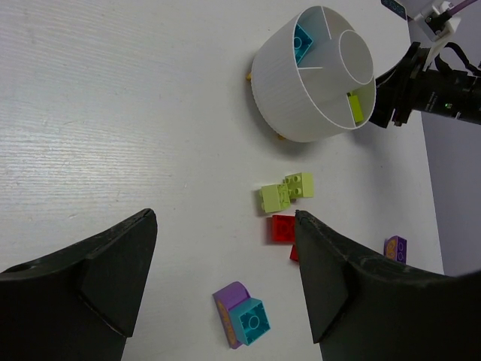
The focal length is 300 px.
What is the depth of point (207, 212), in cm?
32.6
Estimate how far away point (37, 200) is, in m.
0.241
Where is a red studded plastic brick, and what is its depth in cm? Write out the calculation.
Position in the image: (282, 223)
Edge pixels: (283, 215), (283, 242)
Span in the image = 242 - 215 = 27 px
True span ≈ 3.3 cm
Depth = focal length · true span / span in the image = 300 · 3.3 / 27 = 36.7 cm
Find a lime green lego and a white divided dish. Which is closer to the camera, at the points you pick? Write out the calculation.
Lime green lego: at (299, 183), depth ≈ 37.5 cm
White divided dish: at (301, 99), depth ≈ 30.8 cm
Comparison: 30.8 < 37.5
Closer: white divided dish
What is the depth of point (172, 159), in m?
0.312
